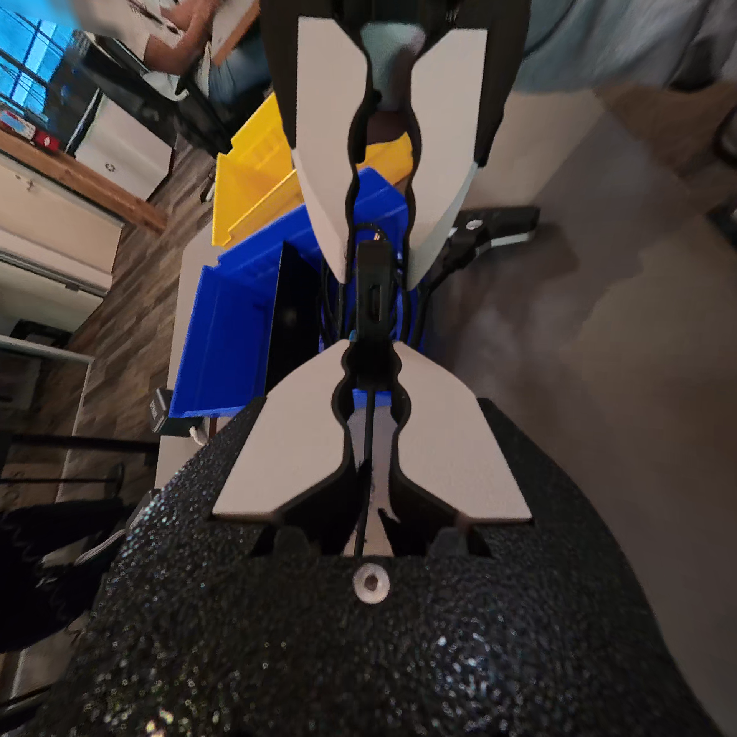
### Verify: pixel (205, 95) has smaller depth from the camera than pixel (30, 253).
Yes

### Now find how far pixel (518, 314) is from pixel (113, 213). [centimeters] Tell me briefly.
roughly 571 cm

### Give me the range from the camera to pixel (167, 75). [centimeters] Tell me briefly.
145 cm.

### How far does pixel (38, 615) lie from the point of view of this shot, in centimeters? Tell me briefly.
The camera is 116 cm from pixel (38, 615).

### Guess how far pixel (113, 213) is from the lens. [centimeters] Tell me briefly.
420 cm from the camera.

### Nearer to camera: pixel (518, 314), or pixel (58, 382)? Tell me briefly.
Going with pixel (518, 314).

